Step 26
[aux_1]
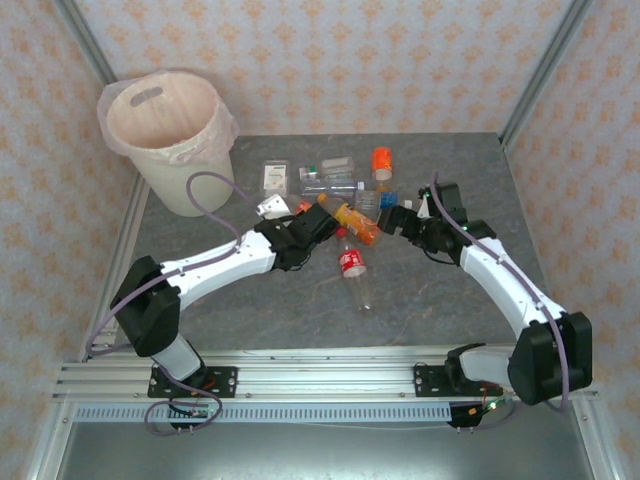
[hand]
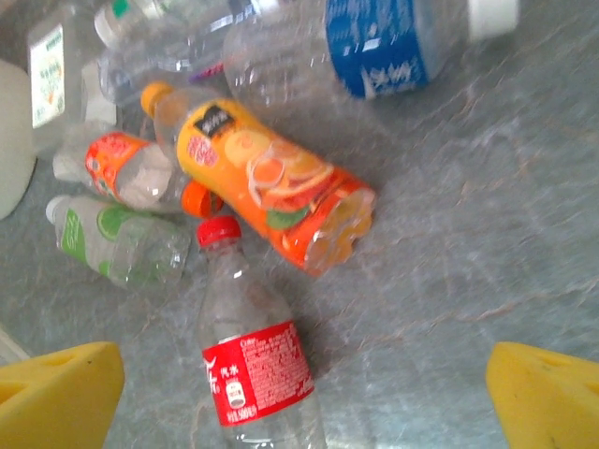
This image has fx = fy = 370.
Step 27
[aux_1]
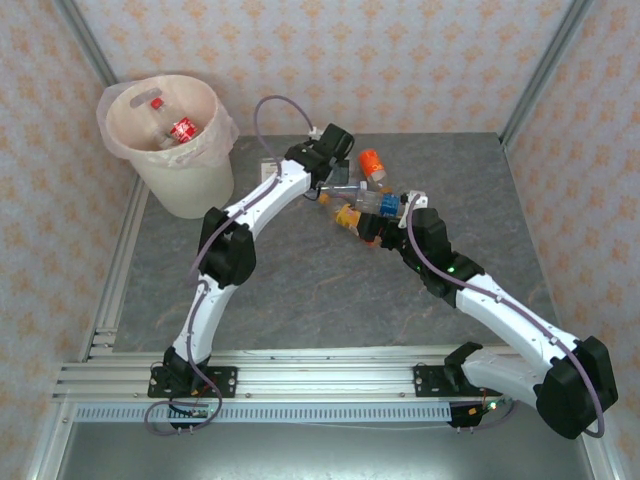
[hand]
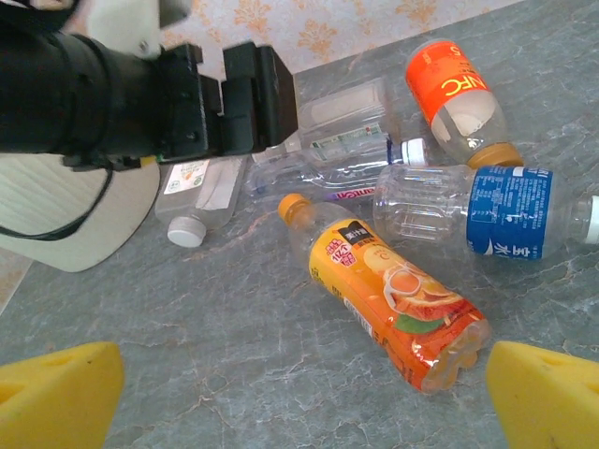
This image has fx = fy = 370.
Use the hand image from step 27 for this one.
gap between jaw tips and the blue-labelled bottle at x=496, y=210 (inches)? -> 7.7 in
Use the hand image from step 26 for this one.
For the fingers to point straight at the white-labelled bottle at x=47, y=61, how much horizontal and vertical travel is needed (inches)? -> 10.0 in left; 2.3 in up
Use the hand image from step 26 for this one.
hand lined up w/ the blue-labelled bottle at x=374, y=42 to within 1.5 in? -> Nope
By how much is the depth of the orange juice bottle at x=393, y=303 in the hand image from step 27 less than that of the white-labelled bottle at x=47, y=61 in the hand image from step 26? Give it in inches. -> 4.9 in
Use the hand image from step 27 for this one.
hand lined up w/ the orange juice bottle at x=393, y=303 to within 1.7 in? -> Nope
